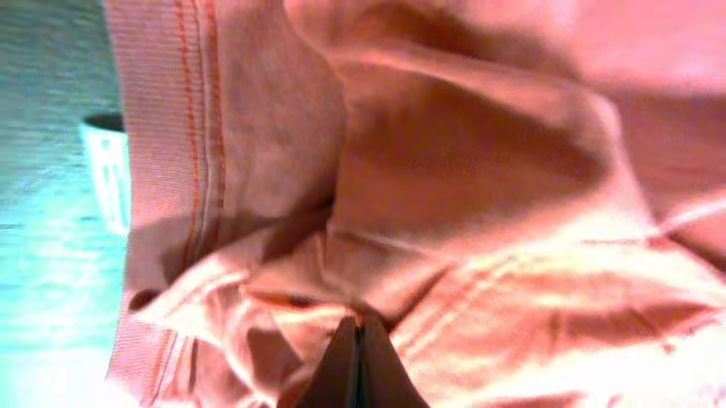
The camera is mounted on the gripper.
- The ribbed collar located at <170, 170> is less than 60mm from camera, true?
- No
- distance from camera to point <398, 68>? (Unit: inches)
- 3.7in
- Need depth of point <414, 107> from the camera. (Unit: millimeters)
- 101mm
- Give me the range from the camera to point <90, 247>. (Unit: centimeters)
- 11.4cm
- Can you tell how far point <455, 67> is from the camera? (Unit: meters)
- 0.094m
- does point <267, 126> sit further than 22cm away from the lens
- No
